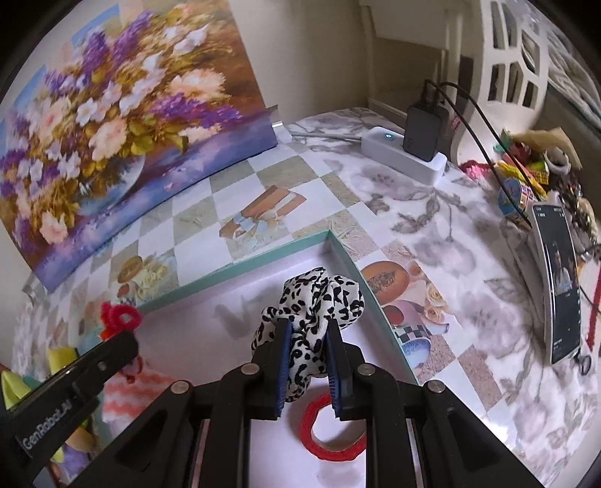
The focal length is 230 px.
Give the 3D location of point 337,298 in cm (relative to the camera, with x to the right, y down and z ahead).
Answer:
(1.8, 1.9, 12.8)

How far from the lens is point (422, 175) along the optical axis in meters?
0.24

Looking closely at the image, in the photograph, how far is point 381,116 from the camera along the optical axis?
0.36 m

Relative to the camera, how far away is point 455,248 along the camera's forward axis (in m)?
0.20

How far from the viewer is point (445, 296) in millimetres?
175

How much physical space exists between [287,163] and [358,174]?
9.9 cm

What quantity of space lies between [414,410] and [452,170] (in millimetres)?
315

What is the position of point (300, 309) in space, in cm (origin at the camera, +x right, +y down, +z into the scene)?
(-0.2, 2.4, 12.4)

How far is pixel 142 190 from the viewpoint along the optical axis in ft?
0.92

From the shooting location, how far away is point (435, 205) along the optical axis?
8.94 inches

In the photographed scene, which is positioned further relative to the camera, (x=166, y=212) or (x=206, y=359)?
(x=166, y=212)

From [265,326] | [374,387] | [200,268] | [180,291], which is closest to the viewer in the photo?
[374,387]

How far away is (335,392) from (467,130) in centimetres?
33.8

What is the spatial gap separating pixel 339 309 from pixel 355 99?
18.59 inches

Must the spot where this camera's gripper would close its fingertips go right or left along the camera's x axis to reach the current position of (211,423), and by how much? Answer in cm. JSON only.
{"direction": "left", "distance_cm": 2.7}

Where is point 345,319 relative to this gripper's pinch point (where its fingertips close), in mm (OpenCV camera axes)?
(23, -5, 0)

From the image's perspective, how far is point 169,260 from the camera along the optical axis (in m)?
0.24

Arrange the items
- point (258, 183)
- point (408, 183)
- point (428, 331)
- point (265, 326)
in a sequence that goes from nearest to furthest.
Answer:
point (265, 326) → point (428, 331) → point (408, 183) → point (258, 183)

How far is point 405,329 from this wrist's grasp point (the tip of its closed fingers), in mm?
90

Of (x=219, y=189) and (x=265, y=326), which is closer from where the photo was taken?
(x=265, y=326)

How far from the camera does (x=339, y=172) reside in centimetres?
27.4

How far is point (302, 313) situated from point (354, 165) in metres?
0.23

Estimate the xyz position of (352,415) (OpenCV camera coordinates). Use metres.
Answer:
(0.016, 0.051, 0.065)

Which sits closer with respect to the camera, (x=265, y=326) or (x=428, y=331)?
(x=265, y=326)

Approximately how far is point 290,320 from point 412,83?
0.63 meters

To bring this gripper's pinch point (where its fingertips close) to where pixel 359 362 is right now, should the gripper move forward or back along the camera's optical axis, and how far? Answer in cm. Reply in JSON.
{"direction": "back", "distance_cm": 4.3}

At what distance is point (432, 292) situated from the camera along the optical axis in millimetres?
179
